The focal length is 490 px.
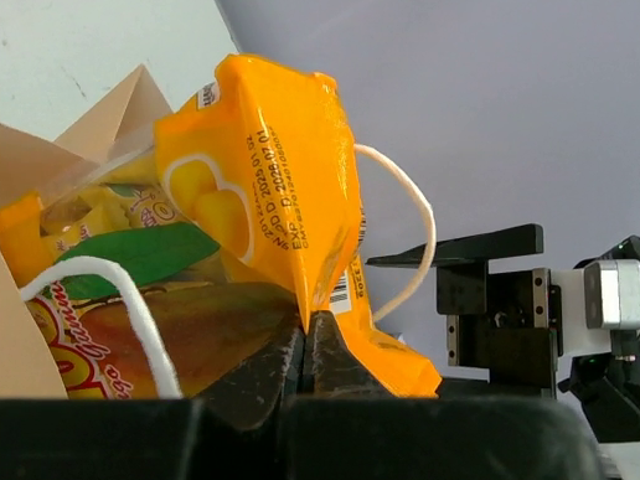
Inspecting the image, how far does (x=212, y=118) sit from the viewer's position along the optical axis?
0.478 ft

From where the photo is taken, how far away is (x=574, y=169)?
0.625m

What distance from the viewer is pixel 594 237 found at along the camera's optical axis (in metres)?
0.647

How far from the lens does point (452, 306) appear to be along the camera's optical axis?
0.389m

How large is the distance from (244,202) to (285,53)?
0.653 m

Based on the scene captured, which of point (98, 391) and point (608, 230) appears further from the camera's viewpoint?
point (608, 230)

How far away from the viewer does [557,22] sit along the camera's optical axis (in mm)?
575

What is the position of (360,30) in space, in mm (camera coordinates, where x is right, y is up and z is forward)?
(55, 286, 676)

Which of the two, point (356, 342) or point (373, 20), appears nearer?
point (356, 342)

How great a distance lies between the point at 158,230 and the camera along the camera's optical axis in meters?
0.159

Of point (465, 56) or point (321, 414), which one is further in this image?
point (465, 56)

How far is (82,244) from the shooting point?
0.170 meters

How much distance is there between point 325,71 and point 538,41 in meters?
0.287

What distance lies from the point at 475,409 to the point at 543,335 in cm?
33.2

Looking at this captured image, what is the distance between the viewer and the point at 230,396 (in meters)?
0.080

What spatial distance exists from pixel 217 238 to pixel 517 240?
0.837ft

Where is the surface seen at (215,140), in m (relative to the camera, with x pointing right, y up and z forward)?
(-0.031, 0.029, 0.145)

